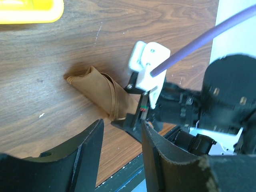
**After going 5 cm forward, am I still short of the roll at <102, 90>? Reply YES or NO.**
YES

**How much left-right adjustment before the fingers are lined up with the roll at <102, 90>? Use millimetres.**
40 mm to the left

